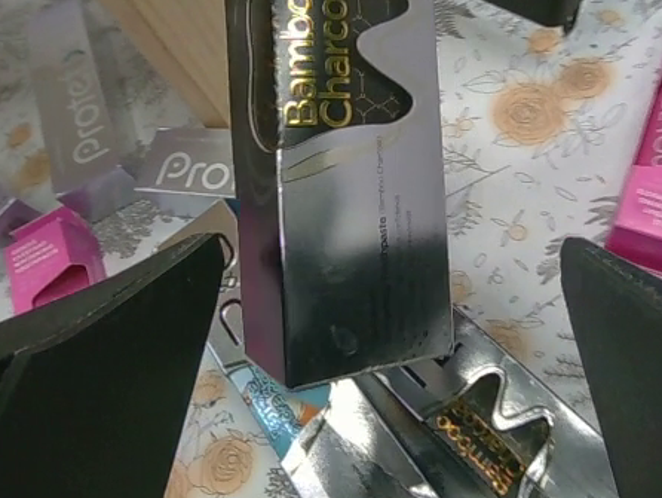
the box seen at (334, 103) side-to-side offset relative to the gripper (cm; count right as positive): -1.3
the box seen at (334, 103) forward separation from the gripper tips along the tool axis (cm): 1.9
